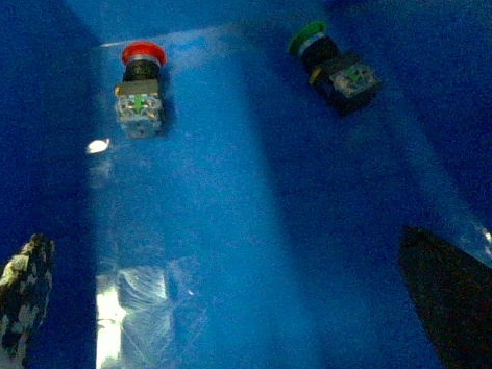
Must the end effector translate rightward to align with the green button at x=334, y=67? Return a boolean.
True
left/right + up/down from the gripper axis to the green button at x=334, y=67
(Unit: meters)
Right 0.106 meters and down 0.042 meters.
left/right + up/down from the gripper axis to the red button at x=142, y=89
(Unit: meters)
Left 0.046 meters and down 0.054 meters.
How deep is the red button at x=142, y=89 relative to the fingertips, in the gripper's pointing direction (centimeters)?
23.1 centimeters.
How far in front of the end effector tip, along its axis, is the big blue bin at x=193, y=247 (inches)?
5.5 inches.
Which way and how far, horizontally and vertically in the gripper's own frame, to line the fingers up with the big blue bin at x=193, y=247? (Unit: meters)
Left 0.007 meters and down 0.134 meters.
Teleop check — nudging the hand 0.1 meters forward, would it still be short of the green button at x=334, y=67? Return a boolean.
True
